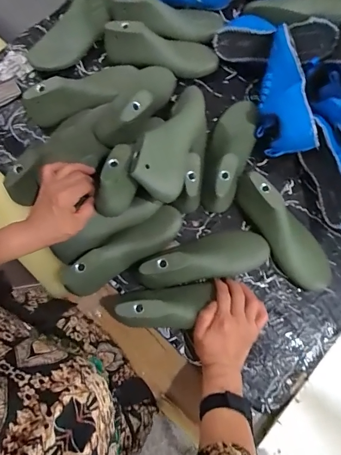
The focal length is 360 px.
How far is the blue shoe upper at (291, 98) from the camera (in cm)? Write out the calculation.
Edges: (277, 27), (304, 151)
Physical span ≈ 20.6 cm
Span in pixels = √((304 - 277)² + (151 - 27)²) = 127 px
Depth = focal length × physical span / span in pixels = 360 × 20.6 / 127 = 58.4 cm
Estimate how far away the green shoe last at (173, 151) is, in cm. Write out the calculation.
Edges: (202, 92), (141, 185)
Physical span ≈ 17.7 cm
Span in pixels = √((202 - 141)² + (185 - 92)²) = 111 px
Depth = focal length × physical span / span in pixels = 360 × 17.7 / 111 = 57.4 cm
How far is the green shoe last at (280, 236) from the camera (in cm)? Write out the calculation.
Edges: (240, 177), (324, 289)
Physical span ≈ 21.9 cm
Span in pixels = √((324 - 240)² + (289 - 177)²) = 140 px
Depth = focal length × physical span / span in pixels = 360 × 21.9 / 140 = 56.3 cm
